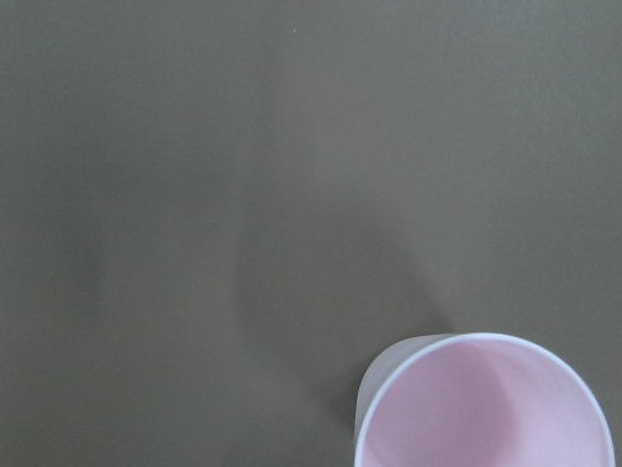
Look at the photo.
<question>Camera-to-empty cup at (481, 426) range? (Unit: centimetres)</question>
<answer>I'd estimate 24.1 centimeters.</answer>
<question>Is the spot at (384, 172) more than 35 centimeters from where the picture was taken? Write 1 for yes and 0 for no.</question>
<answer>0</answer>
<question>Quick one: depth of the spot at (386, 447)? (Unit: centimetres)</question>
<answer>I'd estimate 24.6 centimeters.</answer>
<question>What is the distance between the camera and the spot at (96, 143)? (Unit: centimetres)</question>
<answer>Estimated at 25.4 centimeters.</answer>
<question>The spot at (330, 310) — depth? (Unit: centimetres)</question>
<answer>25.3 centimeters, roughly.</answer>
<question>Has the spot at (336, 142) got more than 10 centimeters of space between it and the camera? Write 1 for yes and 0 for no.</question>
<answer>1</answer>
